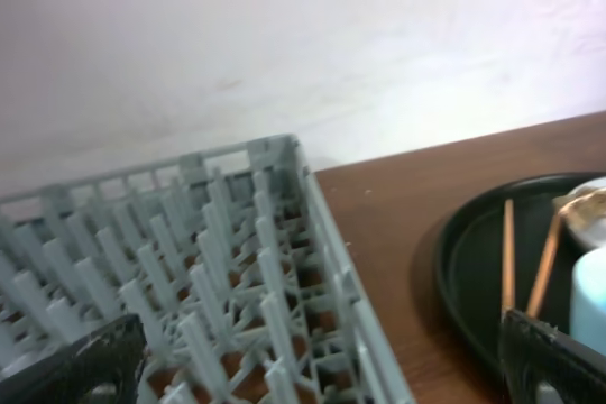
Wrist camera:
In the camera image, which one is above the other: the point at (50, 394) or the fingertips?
the fingertips

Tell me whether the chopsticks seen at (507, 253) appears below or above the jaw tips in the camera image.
above

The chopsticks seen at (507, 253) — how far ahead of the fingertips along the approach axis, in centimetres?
23.9 centimetres

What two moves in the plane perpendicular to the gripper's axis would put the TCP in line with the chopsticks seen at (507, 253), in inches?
7.3 inches right, 5.4 inches down

